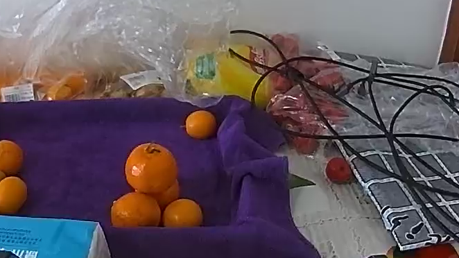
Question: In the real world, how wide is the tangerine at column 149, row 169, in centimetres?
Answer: 4.4 centimetres.

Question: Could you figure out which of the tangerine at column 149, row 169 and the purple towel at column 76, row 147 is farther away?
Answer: The purple towel.

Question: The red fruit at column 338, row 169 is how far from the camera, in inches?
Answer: 16.5 inches.

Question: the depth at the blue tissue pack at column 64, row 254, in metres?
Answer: 0.290 metres.

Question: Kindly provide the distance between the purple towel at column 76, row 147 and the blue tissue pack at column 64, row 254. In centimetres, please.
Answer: 21.2 centimetres.

